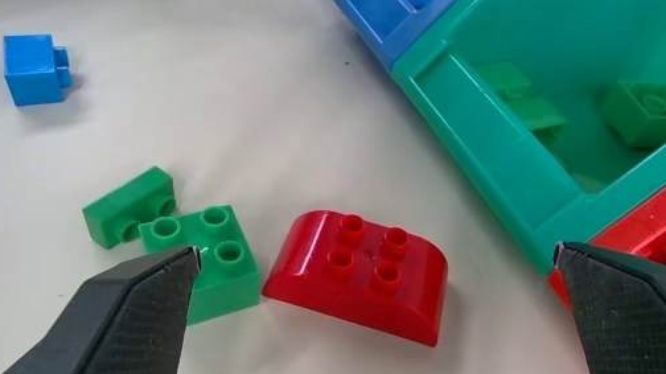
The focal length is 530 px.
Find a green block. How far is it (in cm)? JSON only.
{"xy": [144, 198], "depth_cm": 18.4}
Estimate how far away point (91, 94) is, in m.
0.243
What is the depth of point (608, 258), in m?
0.087
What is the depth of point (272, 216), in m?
0.212
